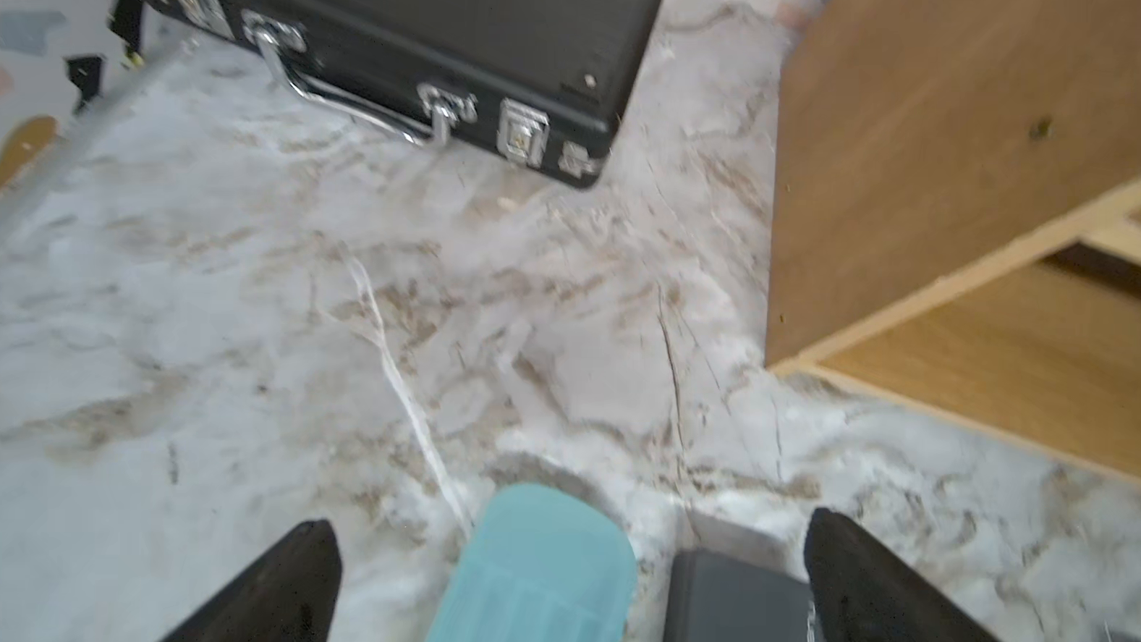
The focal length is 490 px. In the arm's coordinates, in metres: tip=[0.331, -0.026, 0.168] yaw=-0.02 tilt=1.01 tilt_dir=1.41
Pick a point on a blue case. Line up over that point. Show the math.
Blue case: at (532, 596)
Where the gripper would land: (500, 556)
Offset right in the image ≈ 0.015 m
Offset up in the image ≈ -0.014 m
Image right, in the arm's axes = (cos(yaw), sin(yaw)) = (cos(-0.02), sin(-0.02)) = (1.000, -0.020)
Image up, in the arm's axes = (-sin(yaw), cos(yaw)) = (0.020, 1.000)
Move = offset right * image right + offset up * image up = 0.015 * (1.000, -0.020) + (-0.014) * (0.020, 1.000) = (0.015, -0.014) m
New position = tip + move = (0.331, -0.026) + (0.015, -0.014) = (0.346, -0.040) m
Distance to move = sqrt(0.015^2 + (-0.014)^2) = 0.021 m
Lined up already (within 0.02 m)? 0.021 >= 0.02, so no
